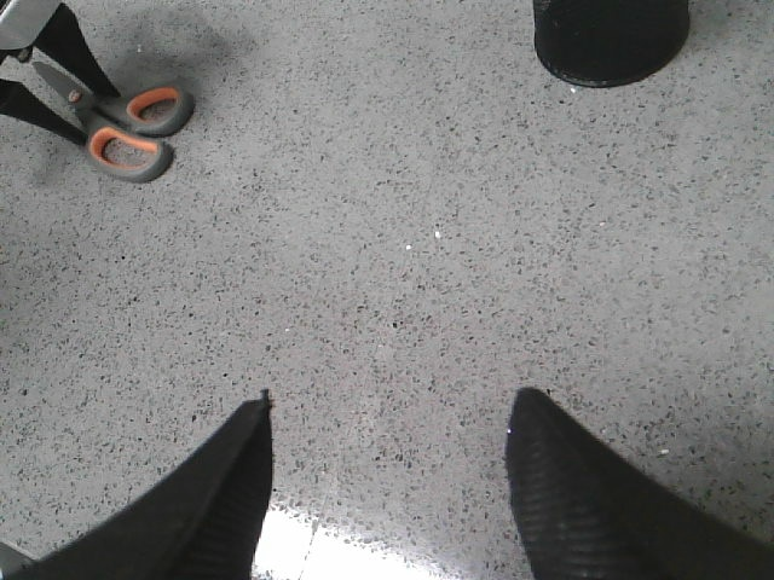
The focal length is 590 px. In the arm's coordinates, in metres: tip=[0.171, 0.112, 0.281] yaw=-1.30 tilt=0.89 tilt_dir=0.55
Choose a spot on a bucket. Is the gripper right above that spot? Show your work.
Bucket: at (611, 41)
Going straight down, the gripper lands at: (522, 514)
Offset right in the picture ≈ 0.081 m
Offset up in the picture ≈ 0.232 m
Picture right, in the arm's axes = (cos(yaw), sin(yaw)) = (cos(-1.30), sin(-1.30)) = (0.267, -0.964)
Picture up, in the arm's axes = (-sin(yaw), cos(yaw)) = (0.964, 0.267)
Move = offset right × picture right + offset up × picture up = 0.081 × (0.267, -0.964) + 0.232 × (0.964, 0.267) = (0.245, -0.016) m
New position = tip + move = (0.171, 0.112) + (0.245, -0.016) = (0.416, 0.096) m
Distance to move = √(0.245² + (-0.016)²) = 0.246 m
Lined up (within 0.02 m)? 0.246 ≥ 0.02, so no
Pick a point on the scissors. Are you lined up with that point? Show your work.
Scissors: at (128, 133)
Going straight down, the gripper lands at: (522, 514)
Offset right in the picture ≈ -0.237 m
Offset up in the picture ≈ 0.263 m
Picture right, in the arm's axes = (cos(yaw), sin(yaw)) = (cos(-1.30), sin(-1.30)) = (0.267, -0.964)
Picture up, in the arm's axes = (-sin(yaw), cos(yaw)) = (0.964, 0.267)
Move = offset right × picture right + offset up × picture up = -0.237 × (0.267, -0.964) + 0.263 × (0.964, 0.267) = (0.190, 0.299) m
New position = tip + move = (0.171, 0.112) + (0.190, 0.299) = (0.361, 0.411) m
Distance to move = √(0.190² + 0.299²) = 0.354 m
Lined up (within 0.02 m)? 0.354 ≥ 0.02, so no
